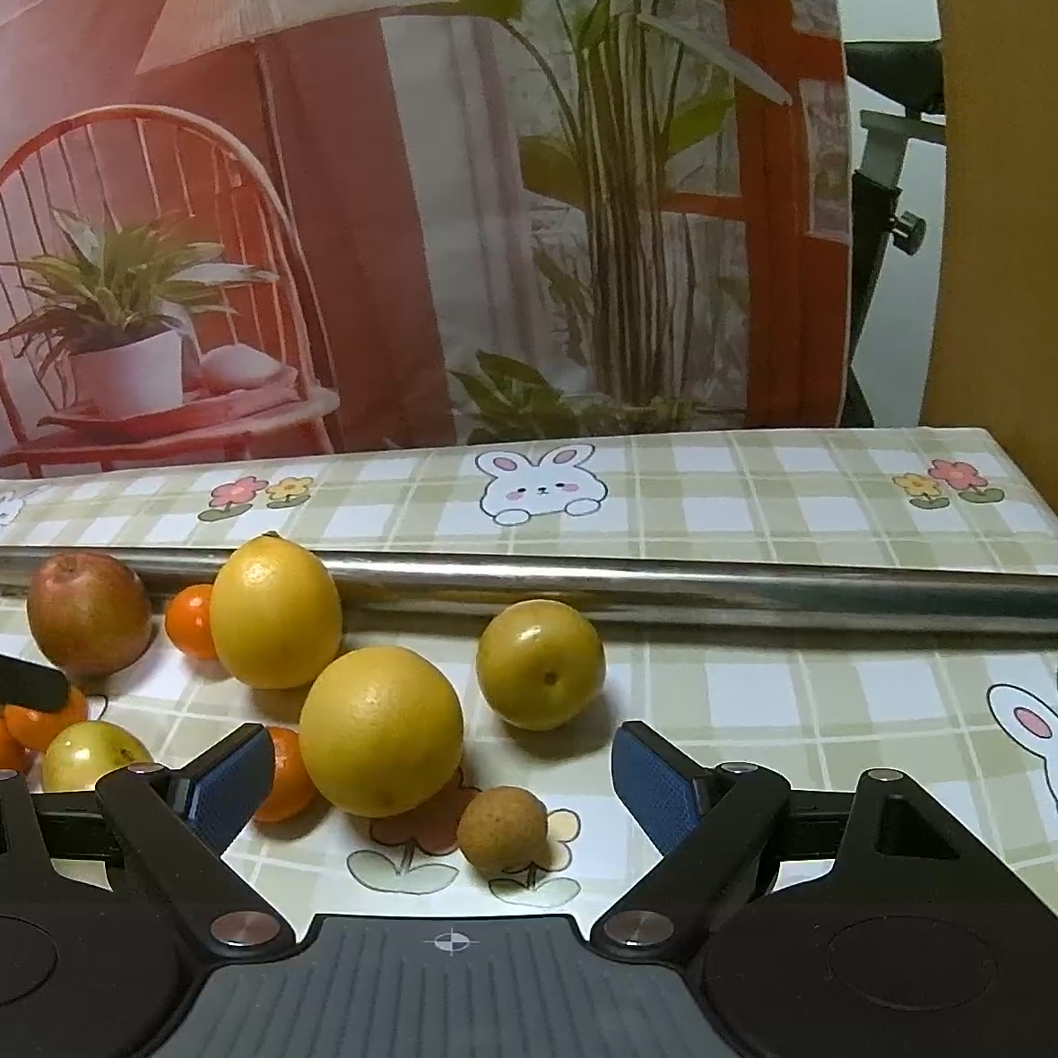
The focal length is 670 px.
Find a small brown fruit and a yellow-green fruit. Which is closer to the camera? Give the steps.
Small brown fruit: pixel (502, 828), depth ≈ 19.6 cm
Yellow-green fruit: pixel (540, 663), depth ≈ 22.9 cm
Comparison: 19.6 < 22.9
Answer: small brown fruit
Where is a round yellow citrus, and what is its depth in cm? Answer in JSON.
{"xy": [381, 730], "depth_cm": 20.7}
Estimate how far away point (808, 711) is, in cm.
23.1
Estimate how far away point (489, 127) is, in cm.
47.3
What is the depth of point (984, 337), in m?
0.335
